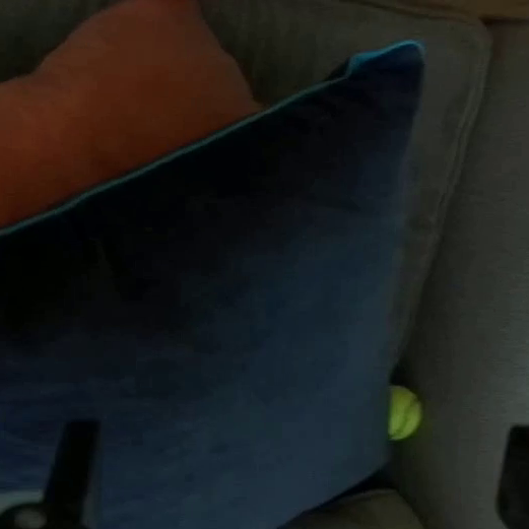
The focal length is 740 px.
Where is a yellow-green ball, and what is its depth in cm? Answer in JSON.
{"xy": [405, 412], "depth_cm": 83.3}
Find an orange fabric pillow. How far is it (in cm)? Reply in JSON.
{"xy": [71, 122], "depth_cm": 57.8}
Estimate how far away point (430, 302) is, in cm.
81.7
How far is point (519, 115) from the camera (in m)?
0.71
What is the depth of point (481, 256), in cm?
75.6
